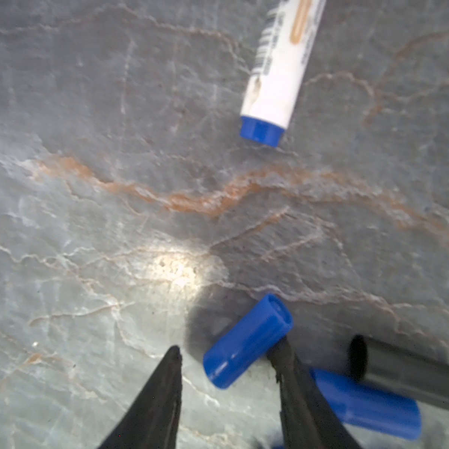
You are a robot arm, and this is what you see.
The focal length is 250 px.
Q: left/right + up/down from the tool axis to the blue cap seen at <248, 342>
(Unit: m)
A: 0.008 meters to the right and 0.011 meters up to line up with the blue cap seen at <248, 342>.
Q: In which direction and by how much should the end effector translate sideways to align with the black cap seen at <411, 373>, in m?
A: That's 0.057 meters to the right.
